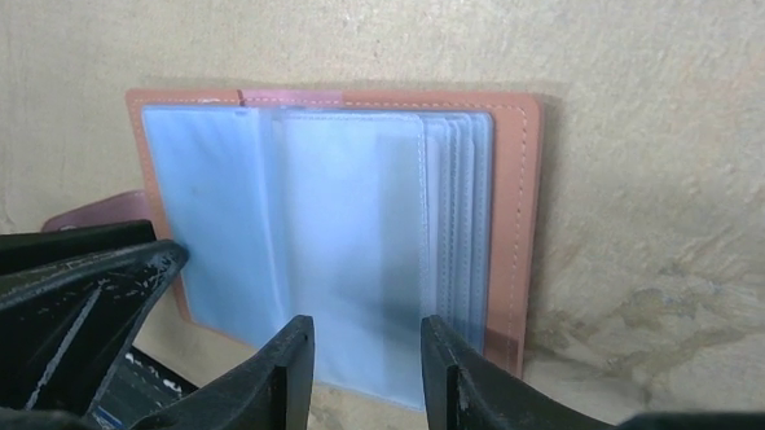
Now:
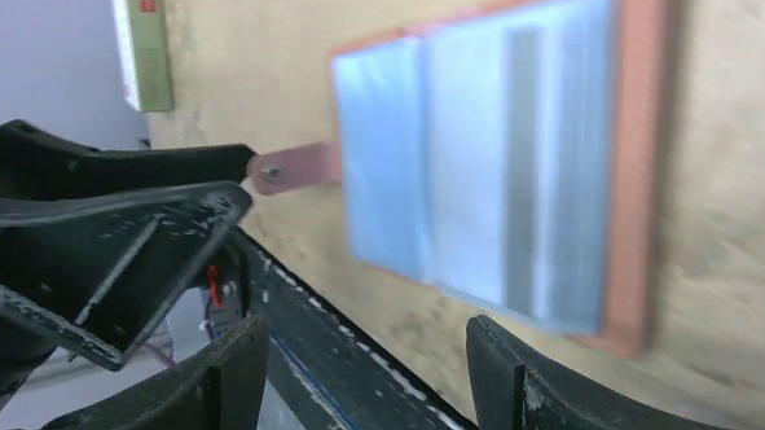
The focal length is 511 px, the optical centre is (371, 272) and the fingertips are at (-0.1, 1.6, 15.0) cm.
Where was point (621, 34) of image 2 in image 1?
[498, 161]
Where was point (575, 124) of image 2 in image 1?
[456, 236]
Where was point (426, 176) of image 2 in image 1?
[281, 250]
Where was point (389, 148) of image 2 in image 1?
[230, 212]
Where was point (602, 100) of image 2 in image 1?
[481, 216]
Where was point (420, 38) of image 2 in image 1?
[268, 112]
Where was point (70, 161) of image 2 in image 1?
out of view
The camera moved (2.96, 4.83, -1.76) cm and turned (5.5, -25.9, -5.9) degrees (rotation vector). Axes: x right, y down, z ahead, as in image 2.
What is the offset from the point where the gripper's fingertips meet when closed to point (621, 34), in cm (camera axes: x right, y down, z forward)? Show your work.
Match in image 1: (498, 161)
Lens distortion: small
With the camera's turn undone = (498, 161) rotated by (-5.5, 25.9, 5.9) degrees = (804, 221)
Parallax in y = 221 − 34 = 187 px
Pixels from centre = 221 − 272 = -51 px
Depth = (focal length × move down − pixels from centre × move ahead) / parallax = (511 × 4.83 − (-51) × (-1.76)) / 187 = (2468.13 − 89.76) / 187 = 2378.37 / 187 = 12.7 cm
Right of the camera = (x − centre x) × depth / focal length = (621 − 371) × 12.7 / 511 = 6.2 cm
Down from the camera = (y − centre y) × depth / focal length = (34 − 272) × 12.7 / 511 = -5.9 cm
Offset = (right, down, depth) − fingertips = (6.2, -5.9, 12.7) − (-0.1, 1.6, 15.0) = (6.3, -7.5, -2.3) cm
Is that point where the fingertips would close? no
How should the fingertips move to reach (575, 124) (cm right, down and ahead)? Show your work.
Match in image 1: (456, 236)
Lens distortion: small
With the camera's turn undone = (456, 236) rotated by (-5.5, 25.9, 5.9) degrees = (734, 308)
Parallax in y = 308 − 124 = 184 px
Pixels from centre = 308 − 272 = 36 px
Depth = (focal length × move down − pixels from centre × move ahead) / parallax = (511 × 4.83 − 36 × (-1.76)) / 184 = (2468.13 − (-63.36)) / 184 = 2531.49 / 184 = 13.8 cm
Right of the camera = (x − centre x) × depth / focal length = (575 − 371) × 13.8 / 511 = 5.5 cm
Down from the camera = (y − centre y) × depth / focal length = (124 − 272) × 13.8 / 511 = -4.0 cm
Offset = (right, down, depth) − fingertips = (5.5, -4.0, 13.8) − (-0.1, 1.6, 15.0) = (5.6, -5.6, -1.2) cm
Is that point where the fingertips would close? no
